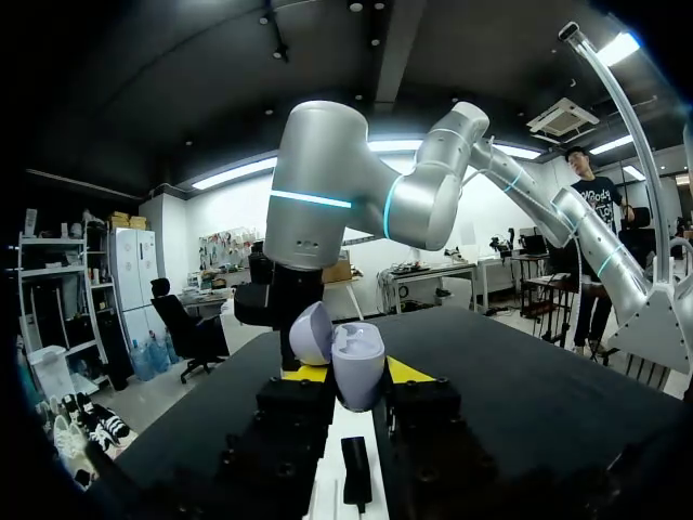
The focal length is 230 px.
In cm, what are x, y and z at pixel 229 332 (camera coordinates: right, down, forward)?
(-132.6, 58.9, 194.5)

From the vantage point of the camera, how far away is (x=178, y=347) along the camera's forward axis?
1.65 meters

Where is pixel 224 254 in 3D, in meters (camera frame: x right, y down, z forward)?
(-2.122, -0.290, 3.066)

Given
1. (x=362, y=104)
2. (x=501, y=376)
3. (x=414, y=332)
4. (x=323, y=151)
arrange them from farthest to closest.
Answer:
(x=362, y=104)
(x=414, y=332)
(x=501, y=376)
(x=323, y=151)

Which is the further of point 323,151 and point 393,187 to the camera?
point 393,187

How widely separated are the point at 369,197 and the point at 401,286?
277.3cm

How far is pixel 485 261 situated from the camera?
2647 mm

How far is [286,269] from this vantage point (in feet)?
0.84

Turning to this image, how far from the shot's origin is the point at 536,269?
2.65 meters

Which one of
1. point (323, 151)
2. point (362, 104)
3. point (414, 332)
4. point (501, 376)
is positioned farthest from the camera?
point (362, 104)

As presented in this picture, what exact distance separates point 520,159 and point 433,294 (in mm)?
3222

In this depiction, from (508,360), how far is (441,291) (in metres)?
2.81

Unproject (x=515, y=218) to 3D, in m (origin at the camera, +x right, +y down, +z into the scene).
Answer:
(2.573, -0.914, 3.131)

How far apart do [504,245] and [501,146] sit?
5.900 ft

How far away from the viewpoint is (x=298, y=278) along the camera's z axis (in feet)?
0.85

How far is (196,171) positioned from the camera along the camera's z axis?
2.58 metres

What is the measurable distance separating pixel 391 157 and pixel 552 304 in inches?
118.24

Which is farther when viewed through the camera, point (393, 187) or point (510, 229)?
point (510, 229)

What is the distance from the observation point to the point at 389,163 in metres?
3.12

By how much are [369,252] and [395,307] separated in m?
0.96

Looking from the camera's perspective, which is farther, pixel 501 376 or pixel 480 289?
pixel 480 289

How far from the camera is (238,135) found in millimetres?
2548

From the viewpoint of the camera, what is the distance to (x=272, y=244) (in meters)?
0.24
